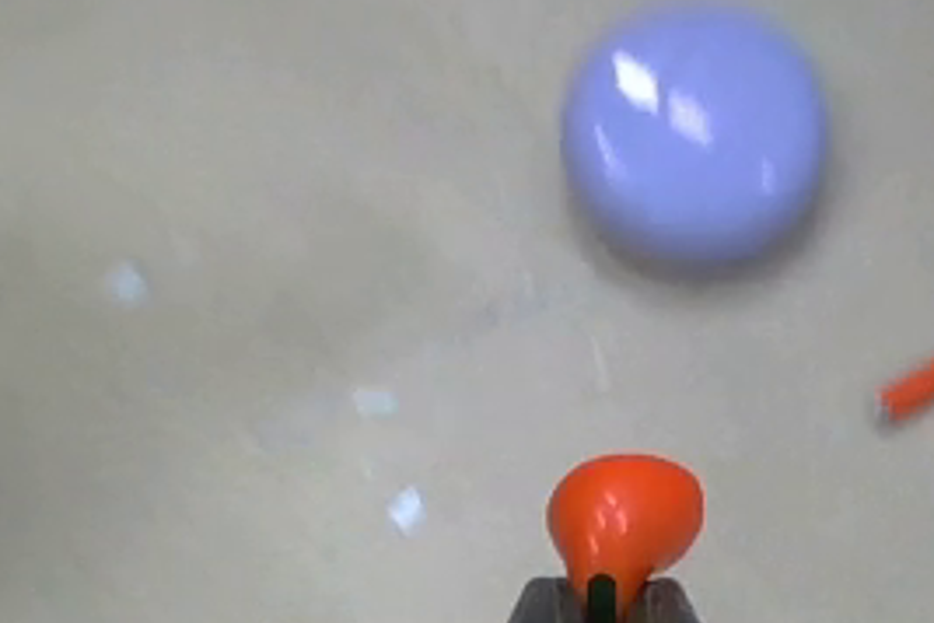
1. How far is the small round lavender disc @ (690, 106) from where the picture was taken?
0.248 metres
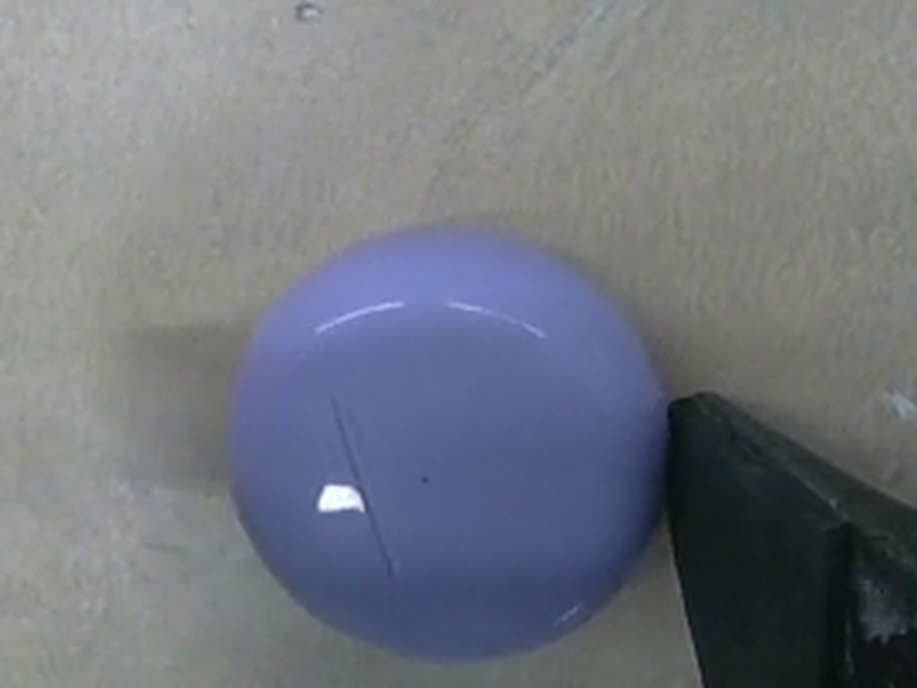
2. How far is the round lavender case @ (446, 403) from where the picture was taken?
0.143 metres
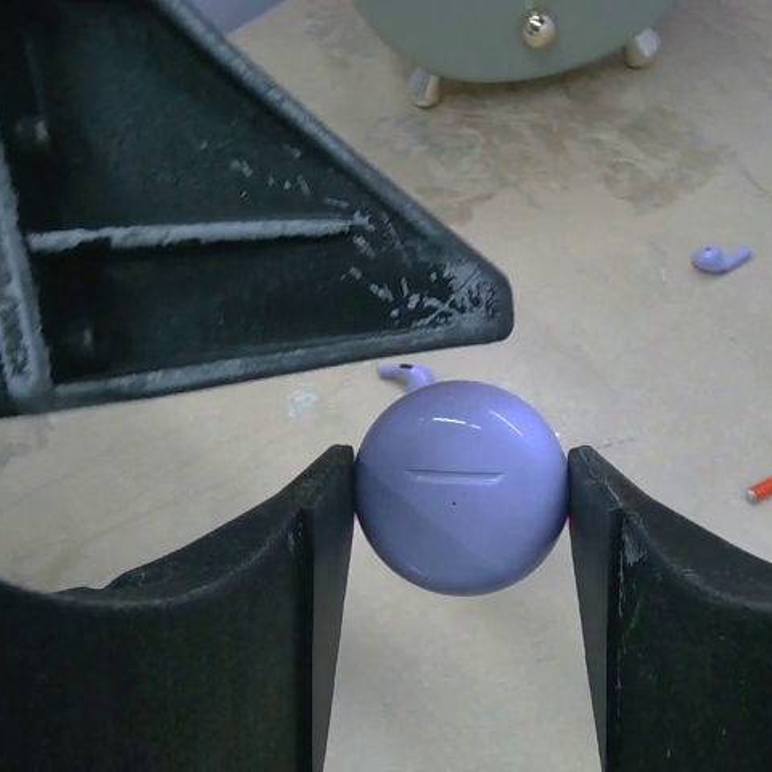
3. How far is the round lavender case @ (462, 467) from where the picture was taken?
0.133 metres
